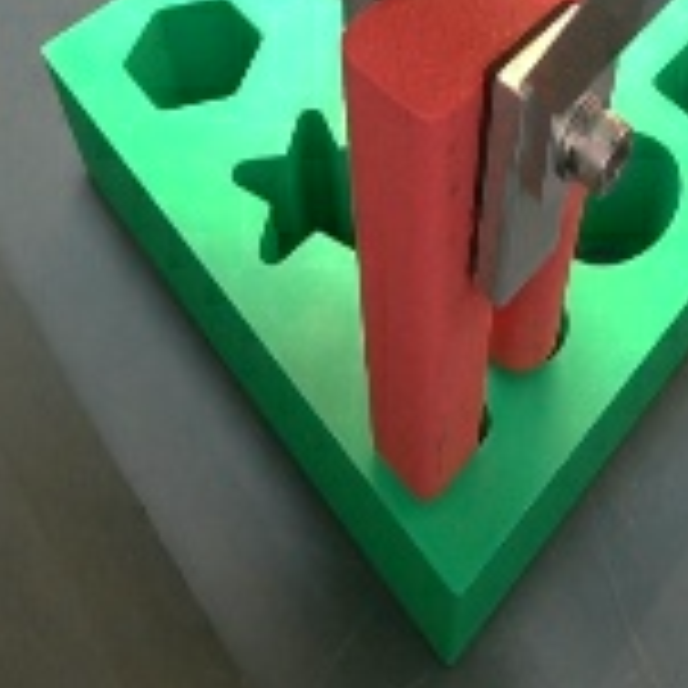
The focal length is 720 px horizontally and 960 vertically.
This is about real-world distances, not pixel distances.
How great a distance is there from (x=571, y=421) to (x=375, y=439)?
0.057 m

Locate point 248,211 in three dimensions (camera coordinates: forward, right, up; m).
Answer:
(0.245, -0.032, 0.033)

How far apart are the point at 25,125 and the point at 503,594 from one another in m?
0.271

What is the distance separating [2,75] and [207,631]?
9.78 inches

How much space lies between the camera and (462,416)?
0.177 meters

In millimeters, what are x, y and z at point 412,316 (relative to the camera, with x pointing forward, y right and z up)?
(142, 14, 4)

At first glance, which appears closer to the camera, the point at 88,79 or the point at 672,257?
the point at 672,257

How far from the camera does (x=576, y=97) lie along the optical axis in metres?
0.103

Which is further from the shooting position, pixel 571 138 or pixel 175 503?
pixel 175 503

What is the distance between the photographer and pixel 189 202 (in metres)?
0.248

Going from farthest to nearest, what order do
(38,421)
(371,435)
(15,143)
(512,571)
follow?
(15,143)
(38,421)
(512,571)
(371,435)

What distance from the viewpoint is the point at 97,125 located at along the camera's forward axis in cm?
26.9

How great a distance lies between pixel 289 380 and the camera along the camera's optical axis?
0.216 meters

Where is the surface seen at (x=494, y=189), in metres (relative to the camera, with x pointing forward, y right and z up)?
(0.121, 0.026, 0.020)

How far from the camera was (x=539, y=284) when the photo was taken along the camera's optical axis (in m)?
0.180

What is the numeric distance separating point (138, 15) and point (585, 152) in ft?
0.776

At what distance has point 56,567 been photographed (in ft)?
0.676

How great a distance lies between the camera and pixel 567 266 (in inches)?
7.16

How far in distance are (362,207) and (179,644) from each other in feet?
0.413

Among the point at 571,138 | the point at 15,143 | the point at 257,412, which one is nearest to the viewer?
the point at 571,138

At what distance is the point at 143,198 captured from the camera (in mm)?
260

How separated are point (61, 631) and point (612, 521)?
0.566 ft

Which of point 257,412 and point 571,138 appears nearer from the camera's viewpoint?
point 571,138
